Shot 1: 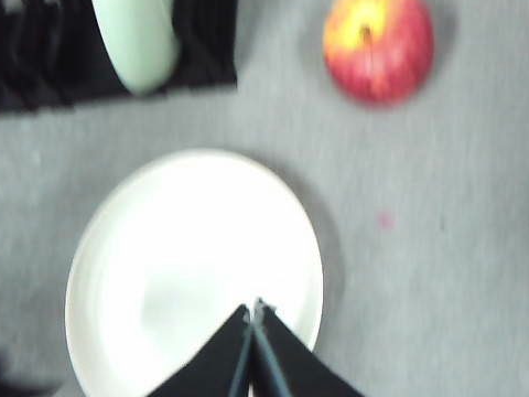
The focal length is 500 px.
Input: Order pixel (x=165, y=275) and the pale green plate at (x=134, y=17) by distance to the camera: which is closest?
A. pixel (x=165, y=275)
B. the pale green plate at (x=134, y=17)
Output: B
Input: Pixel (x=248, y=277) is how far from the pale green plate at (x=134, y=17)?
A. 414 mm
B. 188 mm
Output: B
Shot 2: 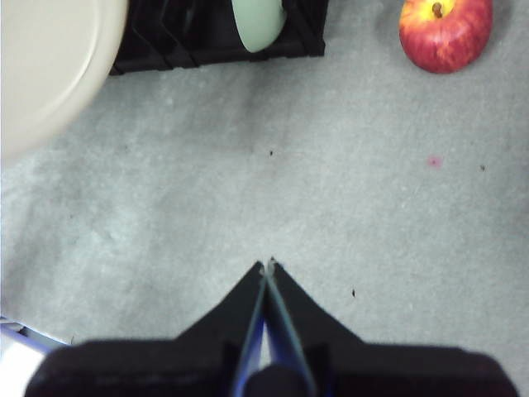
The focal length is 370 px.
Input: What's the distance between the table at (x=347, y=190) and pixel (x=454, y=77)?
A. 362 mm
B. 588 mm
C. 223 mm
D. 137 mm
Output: D
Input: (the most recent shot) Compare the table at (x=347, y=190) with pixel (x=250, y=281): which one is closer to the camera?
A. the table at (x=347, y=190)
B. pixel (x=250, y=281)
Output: B
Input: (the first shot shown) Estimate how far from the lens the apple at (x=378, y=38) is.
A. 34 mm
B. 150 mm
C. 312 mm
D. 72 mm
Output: C
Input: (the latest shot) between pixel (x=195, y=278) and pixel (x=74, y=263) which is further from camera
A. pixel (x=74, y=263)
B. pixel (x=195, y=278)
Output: A
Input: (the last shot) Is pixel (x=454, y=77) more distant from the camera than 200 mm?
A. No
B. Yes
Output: B
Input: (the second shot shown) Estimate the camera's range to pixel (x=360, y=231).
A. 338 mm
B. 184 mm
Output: A
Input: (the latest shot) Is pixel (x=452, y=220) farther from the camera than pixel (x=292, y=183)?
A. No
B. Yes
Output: A
